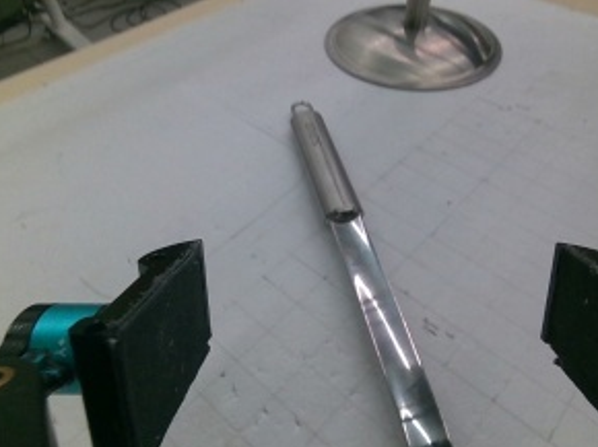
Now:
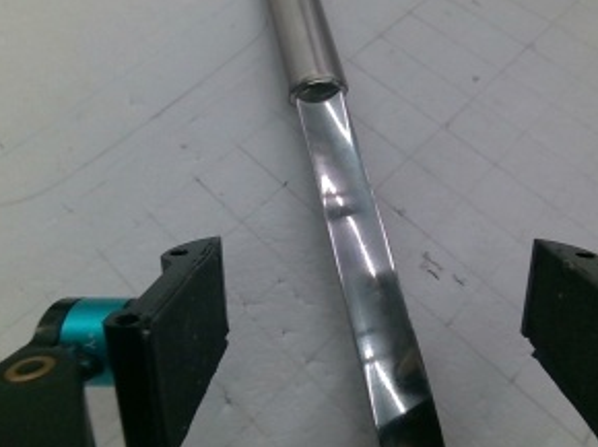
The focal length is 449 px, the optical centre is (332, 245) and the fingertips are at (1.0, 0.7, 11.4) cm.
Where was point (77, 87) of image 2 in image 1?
[177, 220]
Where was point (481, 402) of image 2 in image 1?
[483, 435]
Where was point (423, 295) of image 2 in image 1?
[426, 346]
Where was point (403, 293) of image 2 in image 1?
[414, 347]
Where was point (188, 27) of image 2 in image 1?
[251, 178]
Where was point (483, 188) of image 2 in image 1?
[461, 274]
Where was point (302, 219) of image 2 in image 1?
[338, 300]
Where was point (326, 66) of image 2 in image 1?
[348, 200]
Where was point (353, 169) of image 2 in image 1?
[372, 264]
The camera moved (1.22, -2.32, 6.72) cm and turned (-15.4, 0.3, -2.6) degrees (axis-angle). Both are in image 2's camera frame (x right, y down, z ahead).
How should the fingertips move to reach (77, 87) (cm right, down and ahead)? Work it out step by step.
Match in image 1: (177, 220)
Lens distortion: small
Corrected for the turn = (177, 220) rotated by (15.4, -0.3, 2.6) degrees = (170, 86)
Parallax in x = 170 − 77 = 93 px
Pixels from centre = 170 − 332 = -162 px
Depth = (focal length × move right − pixels from centre × move ahead) / parallax = (449 × 1.22 − (-162) × 6.72) / 93 = (547.78 − (-1088.64)) / 93 = 1636.42 / 93 = 17.6 cm
Right of the camera = (x − centre x) × depth / focal length = (77 − 332) × 17.6 / 449 = -10.0 cm
Down from the camera = (y − centre y) × depth / focal length = (87 − 245) × 17.6 / 449 = -6.2 cm
From the fingertips = (right, down, depth) − fingertips = (-10.0, -6.2, 17.6) − (1.0, 0.7, 11.4) = (-11.0, -6.9, 6.2) cm
Between the fingers? no
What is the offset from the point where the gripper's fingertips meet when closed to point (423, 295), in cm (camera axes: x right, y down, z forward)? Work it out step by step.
Match in image 1: (426, 346)
Lens distortion: small
Corrected for the turn = (426, 346) rotated by (15.4, -0.3, 2.6) degrees = (419, 228)
Parallax in y = 228 − 295 = -67 px
Pixels from centre = 228 − 245 = -17 px
Depth = (focal length × move down − pixels from centre × move ahead) / parallax = (449 × (-2.32) − (-17) × 6.72) / (-67) = (-1041.68 − (-114.24)) / (-67) = -927.44 / (-67) = 13.8 cm
Right of the camera = (x − centre x) × depth / focal length = (423 − 332) × 13.8 / 449 = 2.8 cm
Down from the camera = (y − centre y) × depth / focal length = (295 − 245) × 13.8 / 449 = 1.5 cm
From the fingertips = (right, down, depth) − fingertips = (2.8, 1.5, 13.8) − (1.0, 0.7, 11.4) = (1.8, 0.8, 2.4) cm
Between the fingers? no
